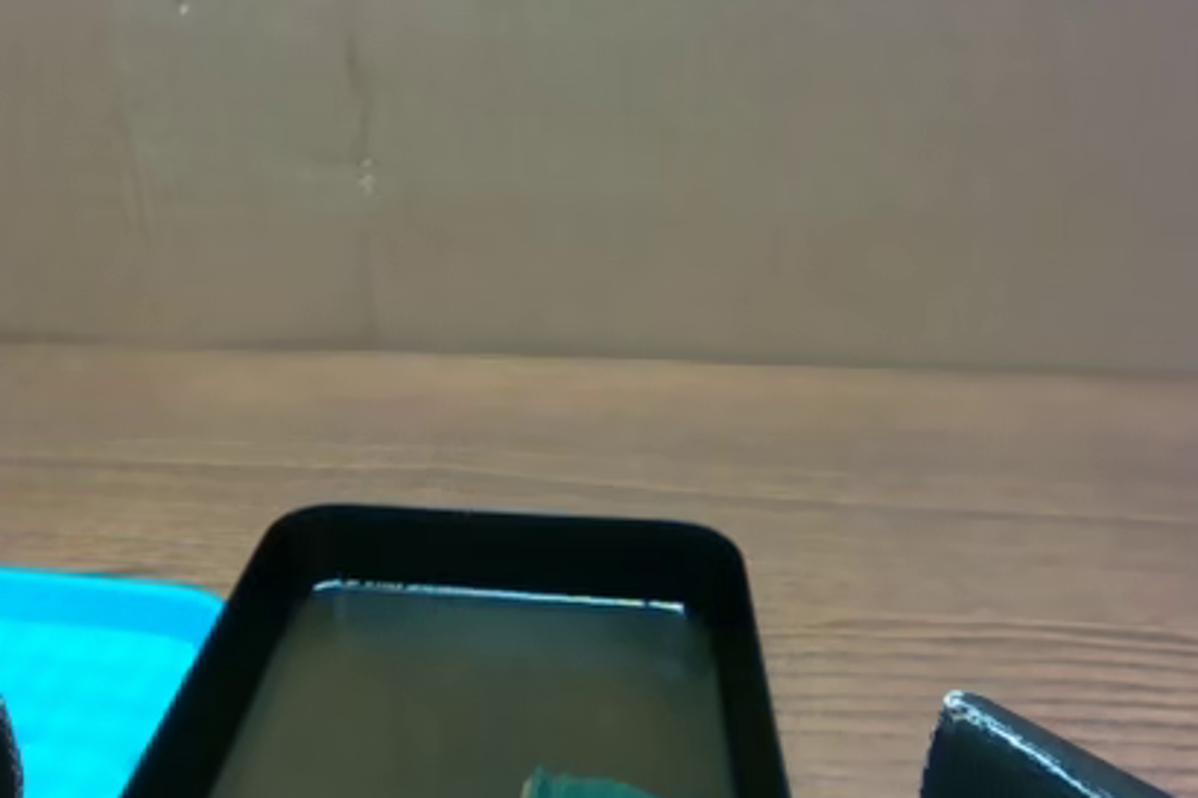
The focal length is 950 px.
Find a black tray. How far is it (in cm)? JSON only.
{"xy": [451, 650], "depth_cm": 36.7}
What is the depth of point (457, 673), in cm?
35.5
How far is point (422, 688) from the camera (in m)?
0.35
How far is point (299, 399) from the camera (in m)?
0.58
